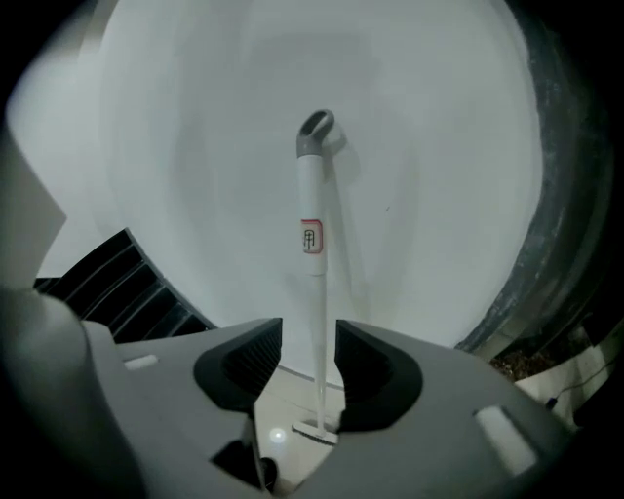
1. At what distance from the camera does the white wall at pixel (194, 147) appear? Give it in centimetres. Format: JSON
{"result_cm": 16.0}
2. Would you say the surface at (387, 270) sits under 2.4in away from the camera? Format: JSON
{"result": false}
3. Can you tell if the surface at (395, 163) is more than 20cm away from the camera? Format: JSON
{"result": false}
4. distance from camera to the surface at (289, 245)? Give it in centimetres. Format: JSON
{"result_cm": 18.1}
